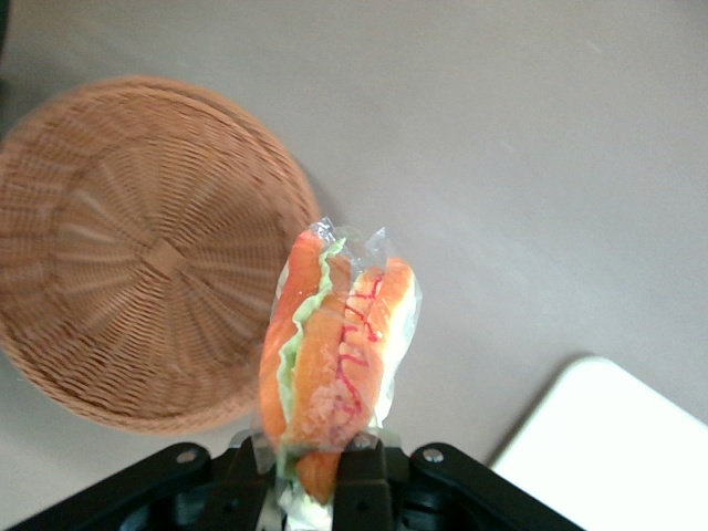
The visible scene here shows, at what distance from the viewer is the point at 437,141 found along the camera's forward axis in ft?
1.262

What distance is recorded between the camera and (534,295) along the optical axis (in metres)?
0.401

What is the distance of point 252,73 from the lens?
0.379 metres

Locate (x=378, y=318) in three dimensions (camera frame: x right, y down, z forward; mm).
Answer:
(8, 16, 148)

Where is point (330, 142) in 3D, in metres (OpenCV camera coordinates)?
(-0.024, -0.116, 0.386)

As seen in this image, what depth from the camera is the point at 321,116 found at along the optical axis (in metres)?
0.383

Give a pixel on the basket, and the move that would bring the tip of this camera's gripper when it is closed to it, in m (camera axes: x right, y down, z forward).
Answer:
[134, 249], offset (-0.189, -0.072, 0.222)

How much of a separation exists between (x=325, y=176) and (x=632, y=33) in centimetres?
29.4

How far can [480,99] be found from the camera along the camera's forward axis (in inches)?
14.94

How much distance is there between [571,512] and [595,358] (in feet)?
0.523

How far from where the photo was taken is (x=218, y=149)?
37.2 cm

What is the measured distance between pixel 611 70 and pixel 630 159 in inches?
3.16

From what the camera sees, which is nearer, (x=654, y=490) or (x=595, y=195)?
(x=595, y=195)

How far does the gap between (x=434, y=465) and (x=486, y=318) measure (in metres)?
0.317

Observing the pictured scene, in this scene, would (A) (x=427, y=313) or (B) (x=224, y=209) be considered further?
(A) (x=427, y=313)

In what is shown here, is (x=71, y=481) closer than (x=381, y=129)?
No

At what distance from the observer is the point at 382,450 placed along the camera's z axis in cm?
11.4

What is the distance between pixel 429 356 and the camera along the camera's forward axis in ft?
1.348
